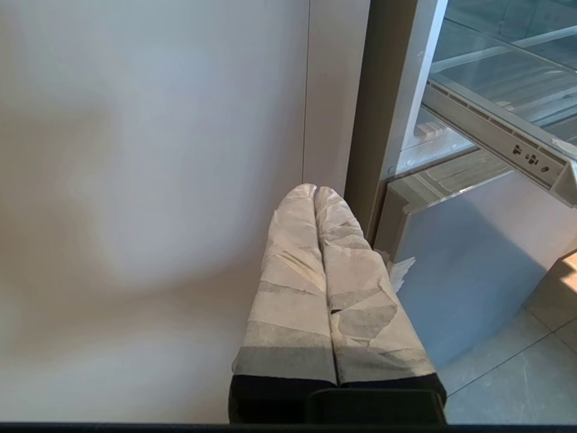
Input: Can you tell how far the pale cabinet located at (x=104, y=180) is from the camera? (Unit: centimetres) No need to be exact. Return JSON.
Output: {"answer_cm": 36}
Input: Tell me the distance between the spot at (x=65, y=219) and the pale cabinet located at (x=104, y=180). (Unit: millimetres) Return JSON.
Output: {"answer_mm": 54}
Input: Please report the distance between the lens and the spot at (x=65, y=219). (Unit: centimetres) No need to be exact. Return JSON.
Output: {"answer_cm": 36}
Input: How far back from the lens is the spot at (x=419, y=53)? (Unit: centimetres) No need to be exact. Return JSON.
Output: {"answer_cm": 42}
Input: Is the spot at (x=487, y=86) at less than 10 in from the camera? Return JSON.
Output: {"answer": false}
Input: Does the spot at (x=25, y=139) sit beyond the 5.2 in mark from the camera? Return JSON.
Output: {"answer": true}
